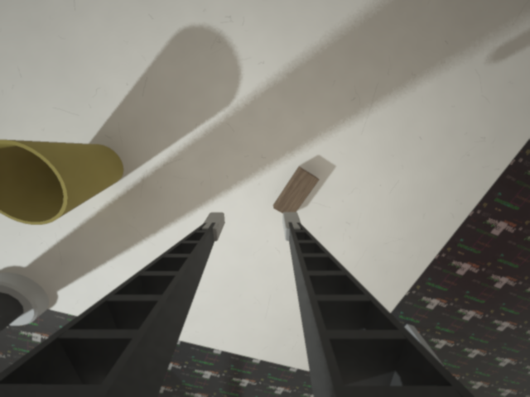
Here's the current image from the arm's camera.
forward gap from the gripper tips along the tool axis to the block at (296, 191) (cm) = 10.6
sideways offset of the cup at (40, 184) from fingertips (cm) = left: 22.4
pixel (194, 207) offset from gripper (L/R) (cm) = left: 9.0
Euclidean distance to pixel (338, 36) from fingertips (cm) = 21.3
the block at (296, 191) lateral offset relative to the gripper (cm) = right: 4.7
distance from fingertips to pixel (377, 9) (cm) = 24.7
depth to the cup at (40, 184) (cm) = 20.6
